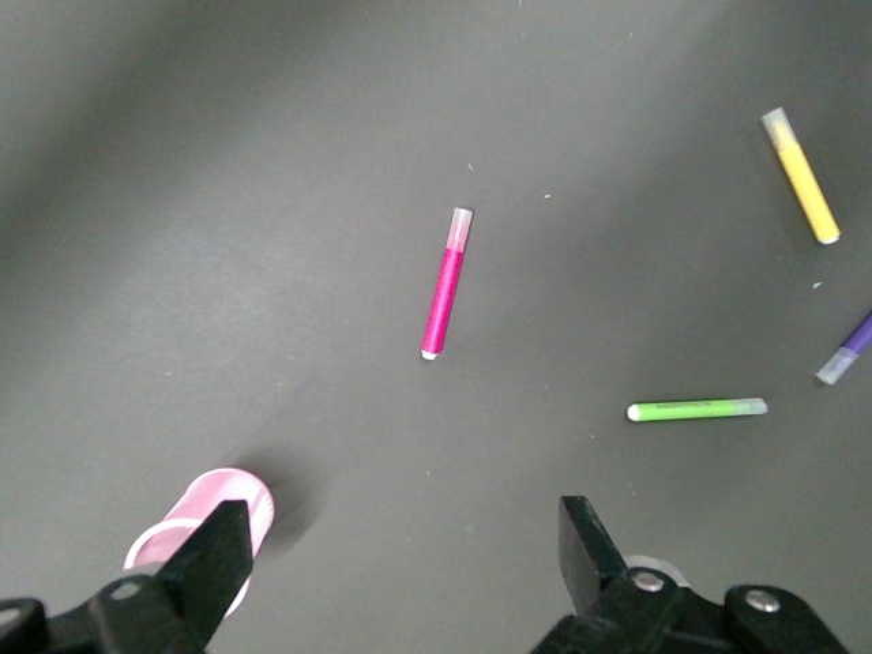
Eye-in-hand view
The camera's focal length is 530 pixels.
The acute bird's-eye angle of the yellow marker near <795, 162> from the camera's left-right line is 59°.
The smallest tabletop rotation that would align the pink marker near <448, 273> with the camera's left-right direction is 76°.
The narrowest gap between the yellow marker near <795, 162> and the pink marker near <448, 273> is 27.2 centimeters.
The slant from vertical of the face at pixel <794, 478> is 90°.
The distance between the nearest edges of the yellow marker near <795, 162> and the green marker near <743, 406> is 15.4 centimeters.
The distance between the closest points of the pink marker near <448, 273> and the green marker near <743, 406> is 18.7 centimeters.
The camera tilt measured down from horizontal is 80°.
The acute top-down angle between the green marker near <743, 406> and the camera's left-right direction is 1°.
